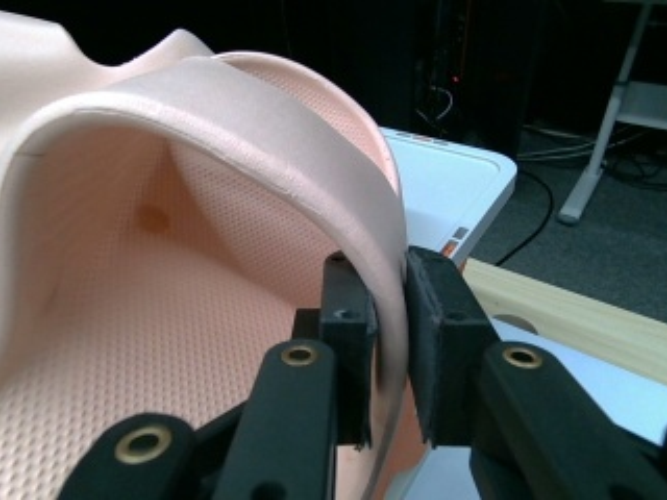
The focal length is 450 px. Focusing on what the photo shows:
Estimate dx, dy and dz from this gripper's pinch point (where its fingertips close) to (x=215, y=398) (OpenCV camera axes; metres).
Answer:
(-0.046, 0.039, 0.026)

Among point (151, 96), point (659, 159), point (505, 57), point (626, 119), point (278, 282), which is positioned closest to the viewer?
point (151, 96)

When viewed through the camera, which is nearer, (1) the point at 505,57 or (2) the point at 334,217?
(2) the point at 334,217

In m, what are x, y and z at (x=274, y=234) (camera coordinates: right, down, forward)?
(-0.022, -0.006, 0.170)

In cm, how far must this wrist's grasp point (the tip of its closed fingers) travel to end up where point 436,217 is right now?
12.2

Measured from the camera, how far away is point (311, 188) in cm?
8.4

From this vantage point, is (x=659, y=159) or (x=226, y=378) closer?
(x=226, y=378)

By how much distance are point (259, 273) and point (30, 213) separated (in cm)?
8.0

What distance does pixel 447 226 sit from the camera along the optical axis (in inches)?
8.62

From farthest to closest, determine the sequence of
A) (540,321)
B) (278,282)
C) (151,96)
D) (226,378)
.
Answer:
1. (540,321)
2. (278,282)
3. (226,378)
4. (151,96)

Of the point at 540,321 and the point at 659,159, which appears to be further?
the point at 659,159

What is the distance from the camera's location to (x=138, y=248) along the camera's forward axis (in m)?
0.161

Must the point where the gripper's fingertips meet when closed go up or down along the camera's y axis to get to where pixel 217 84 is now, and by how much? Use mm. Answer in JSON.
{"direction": "up", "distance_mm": 43}

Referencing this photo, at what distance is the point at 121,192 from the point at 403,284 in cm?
9.7

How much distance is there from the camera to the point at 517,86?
1.464 meters

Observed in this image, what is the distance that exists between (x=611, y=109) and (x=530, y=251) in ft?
2.048

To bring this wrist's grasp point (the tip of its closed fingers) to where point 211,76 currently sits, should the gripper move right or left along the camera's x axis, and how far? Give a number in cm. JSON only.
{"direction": "left", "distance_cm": 3.9}

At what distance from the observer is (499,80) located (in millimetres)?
1571

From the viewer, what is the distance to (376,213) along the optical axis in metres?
0.098

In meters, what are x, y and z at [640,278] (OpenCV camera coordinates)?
(0.947, 0.087, 1.374)

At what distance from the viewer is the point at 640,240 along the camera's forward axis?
1.503m

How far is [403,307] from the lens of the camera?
91 mm

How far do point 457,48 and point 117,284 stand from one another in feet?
6.311

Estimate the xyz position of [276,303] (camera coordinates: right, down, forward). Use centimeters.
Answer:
(-2.1, 2.0, 17.0)

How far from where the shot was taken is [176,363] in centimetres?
14.1

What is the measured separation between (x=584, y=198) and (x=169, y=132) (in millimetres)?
1843
